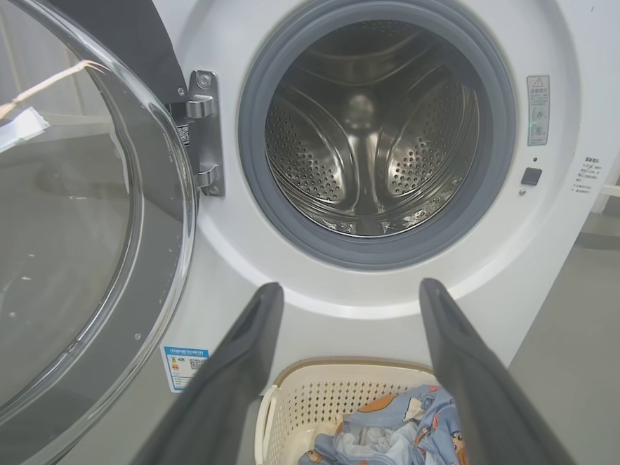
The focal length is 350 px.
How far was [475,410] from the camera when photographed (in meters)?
0.069

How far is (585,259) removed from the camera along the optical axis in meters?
1.116

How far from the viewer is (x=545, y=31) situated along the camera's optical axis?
32.6cm

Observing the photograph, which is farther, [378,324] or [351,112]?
[351,112]

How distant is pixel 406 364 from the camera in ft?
1.805

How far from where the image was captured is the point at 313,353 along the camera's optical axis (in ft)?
1.837

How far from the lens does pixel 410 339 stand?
54.0 centimetres

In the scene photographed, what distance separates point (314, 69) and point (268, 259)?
0.372 meters

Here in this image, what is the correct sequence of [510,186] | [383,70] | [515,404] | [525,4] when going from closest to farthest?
[515,404]
[525,4]
[510,186]
[383,70]

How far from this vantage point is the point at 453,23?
331 mm

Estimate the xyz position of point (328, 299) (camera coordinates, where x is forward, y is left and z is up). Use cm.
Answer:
(52.5, -2.9, -10.0)

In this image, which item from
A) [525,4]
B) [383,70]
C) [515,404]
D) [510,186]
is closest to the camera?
[515,404]

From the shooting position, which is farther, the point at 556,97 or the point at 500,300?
the point at 500,300

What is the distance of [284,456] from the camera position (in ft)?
1.726

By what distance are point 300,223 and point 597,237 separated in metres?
1.349

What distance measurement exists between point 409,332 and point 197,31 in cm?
47.3

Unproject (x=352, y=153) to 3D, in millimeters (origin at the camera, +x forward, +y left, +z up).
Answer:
(744, -90, 168)

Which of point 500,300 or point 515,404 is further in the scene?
point 500,300

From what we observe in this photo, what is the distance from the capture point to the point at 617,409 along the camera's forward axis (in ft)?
2.033

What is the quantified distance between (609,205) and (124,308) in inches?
66.85

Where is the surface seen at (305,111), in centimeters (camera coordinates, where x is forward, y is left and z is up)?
(69.5, 0.9, 23.7)

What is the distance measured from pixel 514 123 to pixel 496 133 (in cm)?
2.3

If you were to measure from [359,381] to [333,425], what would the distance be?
8.4 cm
